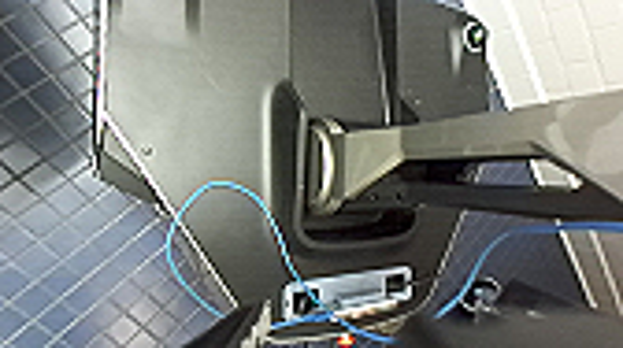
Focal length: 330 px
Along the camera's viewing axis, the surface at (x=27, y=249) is 57.9 cm out.
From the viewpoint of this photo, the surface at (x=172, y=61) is 39.0 cm away.
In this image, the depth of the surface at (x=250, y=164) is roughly 42.7 cm.
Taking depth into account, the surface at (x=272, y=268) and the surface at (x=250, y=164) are 13.8 cm apart.
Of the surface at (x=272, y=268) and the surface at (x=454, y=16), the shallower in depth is the surface at (x=272, y=268).
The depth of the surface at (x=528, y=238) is 127.8 cm.
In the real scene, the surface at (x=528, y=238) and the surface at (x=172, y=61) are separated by 139.1 cm, point to point.
